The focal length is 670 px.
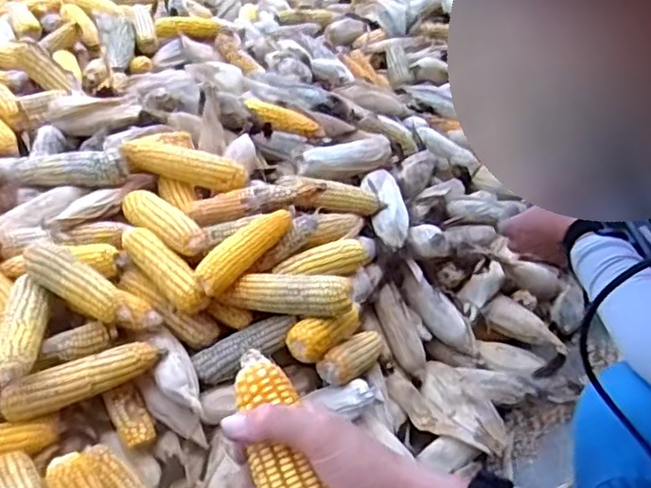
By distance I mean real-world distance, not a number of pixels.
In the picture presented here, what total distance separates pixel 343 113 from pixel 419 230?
0.32m

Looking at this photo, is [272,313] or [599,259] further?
[272,313]

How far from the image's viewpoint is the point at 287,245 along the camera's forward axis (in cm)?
96.2

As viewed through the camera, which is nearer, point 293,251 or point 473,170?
point 293,251

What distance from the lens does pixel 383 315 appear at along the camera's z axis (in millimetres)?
1067

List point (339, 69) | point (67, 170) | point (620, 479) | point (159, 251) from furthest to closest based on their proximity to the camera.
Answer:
point (339, 69) → point (67, 170) → point (159, 251) → point (620, 479)

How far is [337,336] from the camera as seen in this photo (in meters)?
0.90

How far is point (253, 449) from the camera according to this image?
0.40m

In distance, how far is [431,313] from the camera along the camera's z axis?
1099 mm

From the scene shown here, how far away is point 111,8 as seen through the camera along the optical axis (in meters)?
1.62

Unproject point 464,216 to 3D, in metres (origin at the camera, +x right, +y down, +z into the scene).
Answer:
(0.246, -0.050, 1.186)

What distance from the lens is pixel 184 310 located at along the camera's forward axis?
90.2 centimetres

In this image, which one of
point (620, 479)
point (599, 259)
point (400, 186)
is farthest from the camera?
point (400, 186)

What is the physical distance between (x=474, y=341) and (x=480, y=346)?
1.9 centimetres

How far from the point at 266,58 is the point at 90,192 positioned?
0.64m

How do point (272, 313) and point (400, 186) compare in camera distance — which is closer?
point (272, 313)

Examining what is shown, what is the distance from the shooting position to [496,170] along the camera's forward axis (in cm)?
129.1

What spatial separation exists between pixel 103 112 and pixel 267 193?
41.0cm

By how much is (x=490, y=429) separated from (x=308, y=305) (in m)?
0.34

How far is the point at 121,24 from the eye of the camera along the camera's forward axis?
1.56 metres

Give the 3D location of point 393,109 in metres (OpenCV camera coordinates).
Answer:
(0.152, -0.302, 1.494)

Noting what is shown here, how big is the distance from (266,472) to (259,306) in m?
0.52

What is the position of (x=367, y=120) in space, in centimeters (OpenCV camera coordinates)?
(8.0, -23.6, 127.6)
